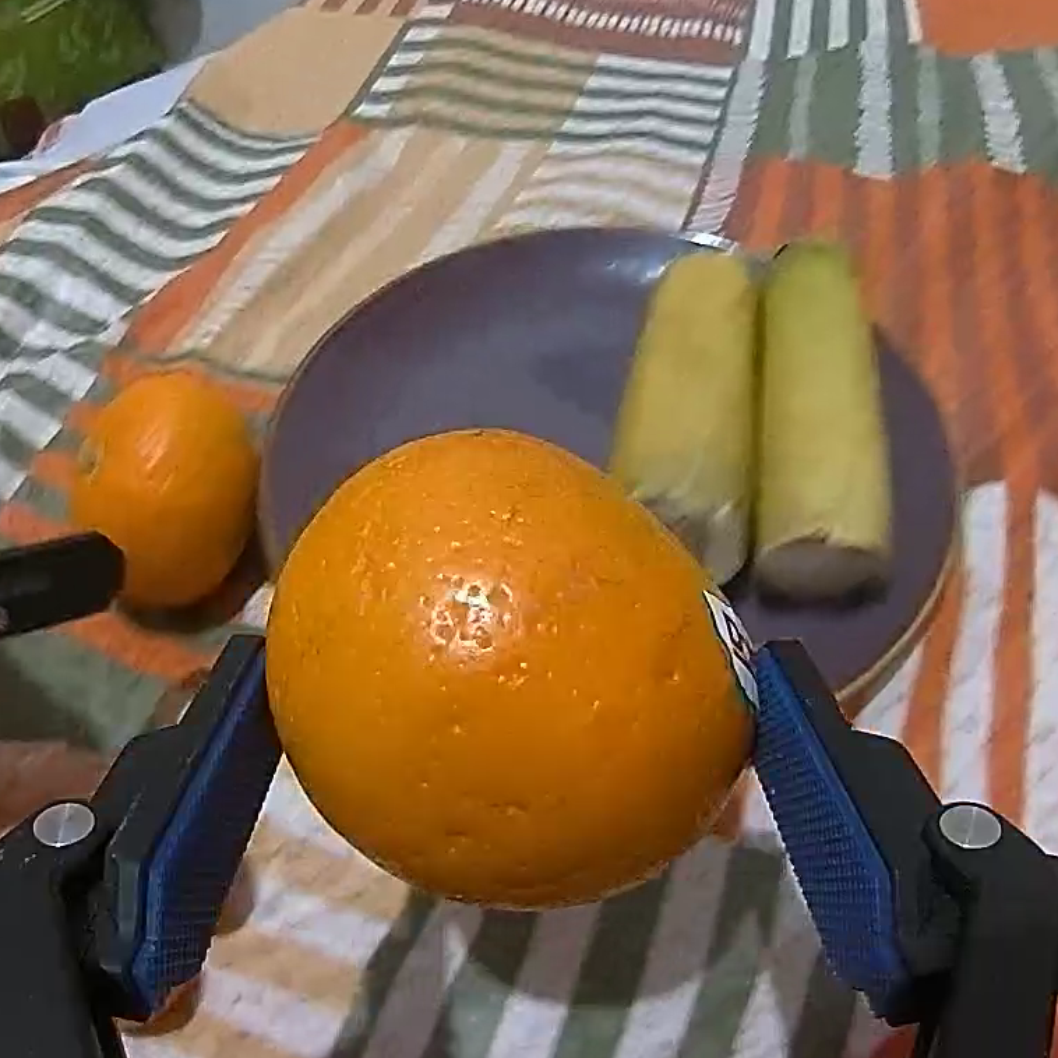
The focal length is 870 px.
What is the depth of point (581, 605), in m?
0.094
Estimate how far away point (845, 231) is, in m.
0.320
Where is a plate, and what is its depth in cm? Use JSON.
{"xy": [515, 334], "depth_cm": 28.5}
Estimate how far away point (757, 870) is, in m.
0.165
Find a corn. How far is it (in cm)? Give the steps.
Position in the image: (686, 416)
Edges: (619, 414), (753, 419)
Size in the image = √((753 - 619)² + (419 - 414)²) = 134 px
Actual size ≈ 3.5 cm
Depth = focal length × actual size / size in the image = 870 × 3.5 / 134 = 22.7 cm
